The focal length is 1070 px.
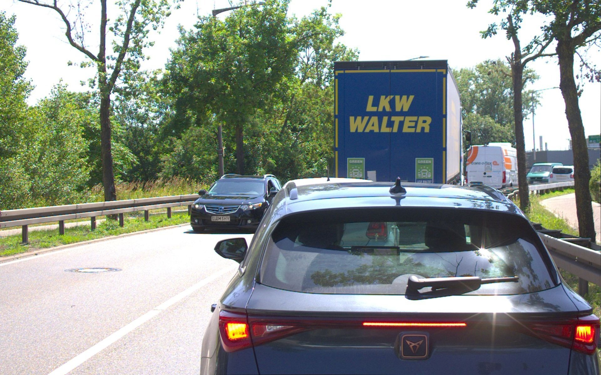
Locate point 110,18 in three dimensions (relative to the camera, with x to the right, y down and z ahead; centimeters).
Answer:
(-498, -433, 2833)

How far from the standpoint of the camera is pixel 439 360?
3922 mm

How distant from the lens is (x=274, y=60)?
131ft

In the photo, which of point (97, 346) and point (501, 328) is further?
point (97, 346)

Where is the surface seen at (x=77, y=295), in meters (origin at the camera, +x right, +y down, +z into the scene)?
(-2.69, 1.35, 13.03)

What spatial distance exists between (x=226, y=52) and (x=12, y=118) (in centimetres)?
1046

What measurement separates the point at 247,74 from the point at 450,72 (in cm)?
1571

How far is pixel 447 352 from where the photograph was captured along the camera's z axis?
12.9 feet

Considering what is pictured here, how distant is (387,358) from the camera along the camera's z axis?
3.90 meters

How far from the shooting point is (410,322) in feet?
12.8

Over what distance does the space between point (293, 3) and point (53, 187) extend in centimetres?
1093

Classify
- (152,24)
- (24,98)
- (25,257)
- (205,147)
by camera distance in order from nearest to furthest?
(25,257) → (152,24) → (24,98) → (205,147)

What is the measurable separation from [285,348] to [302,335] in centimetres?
10

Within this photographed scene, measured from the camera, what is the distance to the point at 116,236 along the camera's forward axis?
77.3 feet

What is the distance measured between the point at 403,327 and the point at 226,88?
34450 millimetres

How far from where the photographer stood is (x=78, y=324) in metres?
10.6

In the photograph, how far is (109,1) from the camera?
93.2 feet

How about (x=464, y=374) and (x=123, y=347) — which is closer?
(x=464, y=374)

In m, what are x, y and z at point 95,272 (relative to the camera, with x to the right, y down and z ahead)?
(-2.97, 1.29, 15.65)

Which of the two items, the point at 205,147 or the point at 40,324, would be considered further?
the point at 205,147

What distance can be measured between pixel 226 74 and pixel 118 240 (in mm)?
15925

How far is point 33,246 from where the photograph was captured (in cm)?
1968

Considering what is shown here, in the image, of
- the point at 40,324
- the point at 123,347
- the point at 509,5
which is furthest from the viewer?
the point at 509,5
